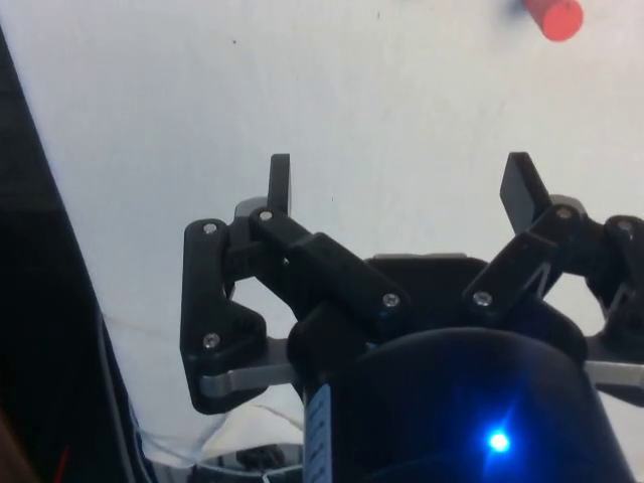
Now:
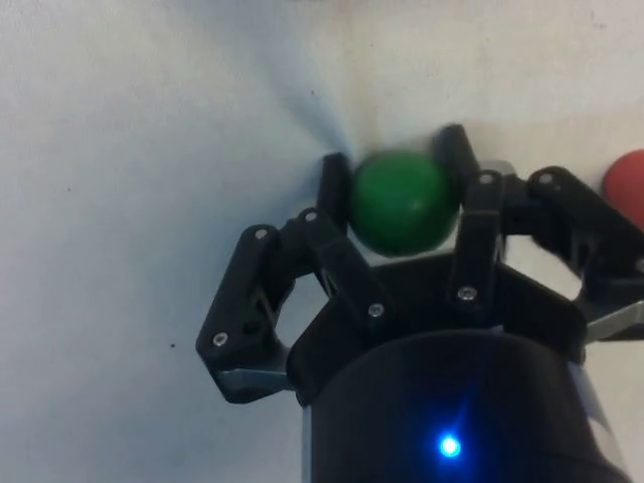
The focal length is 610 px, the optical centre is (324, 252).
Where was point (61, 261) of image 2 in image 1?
out of view
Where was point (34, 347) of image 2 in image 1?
[151, 20]
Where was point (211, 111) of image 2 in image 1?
out of view
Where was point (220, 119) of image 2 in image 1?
out of view
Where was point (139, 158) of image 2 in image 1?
out of view
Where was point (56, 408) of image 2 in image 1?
[147, 76]
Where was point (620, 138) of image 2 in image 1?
out of view
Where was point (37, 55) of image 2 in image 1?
out of view
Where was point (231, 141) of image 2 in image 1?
out of view
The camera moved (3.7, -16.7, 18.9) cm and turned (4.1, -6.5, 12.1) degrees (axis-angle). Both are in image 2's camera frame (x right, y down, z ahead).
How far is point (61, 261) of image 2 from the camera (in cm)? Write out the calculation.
Same point in image 1: out of view, so can't triangulate
Estimated depth ≈ 28.1 cm
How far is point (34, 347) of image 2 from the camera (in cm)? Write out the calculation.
Same point in image 1: (151, 20)
Lens distortion: small
Without the rotation = (151, 20) rotated by (-4.1, 6.5, -12.1) degrees = (189, 106)
Disparity in y = 106 − 347 = -241 px
Pixels from centre = 106 − 252 = -146 px
Depth = (focal length × move down − pixels from centre × move ahead) ÷ disparity = (610 × (-16.7) − (-146) × 18.9) ÷ (-241) = (-10187 − (-2759.4)) ÷ (-241) = -7427.6 ÷ (-241) = 30.8 cm
